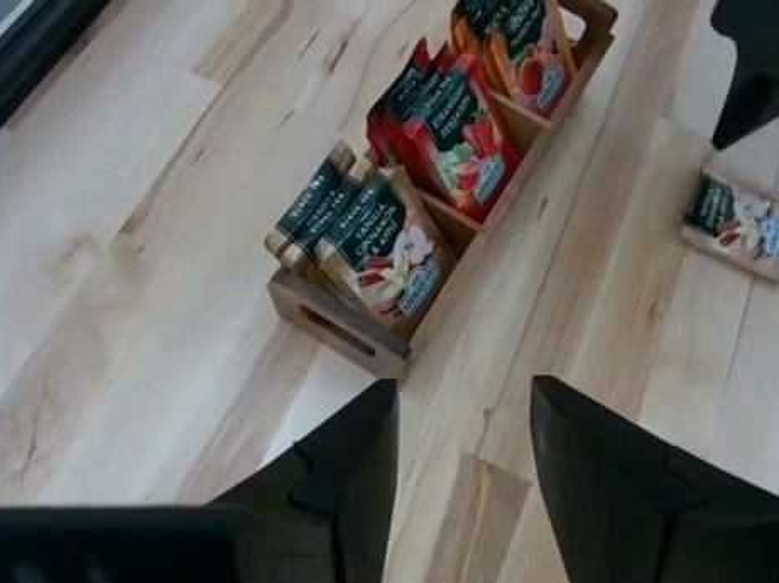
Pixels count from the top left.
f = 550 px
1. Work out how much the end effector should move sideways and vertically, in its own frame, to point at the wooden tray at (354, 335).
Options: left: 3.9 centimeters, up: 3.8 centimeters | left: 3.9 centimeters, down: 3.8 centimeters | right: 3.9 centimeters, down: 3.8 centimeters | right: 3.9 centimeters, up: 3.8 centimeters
left: 3.9 centimeters, down: 3.8 centimeters
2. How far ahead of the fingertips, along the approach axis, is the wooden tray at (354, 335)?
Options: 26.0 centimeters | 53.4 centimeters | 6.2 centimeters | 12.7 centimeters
12.7 centimeters
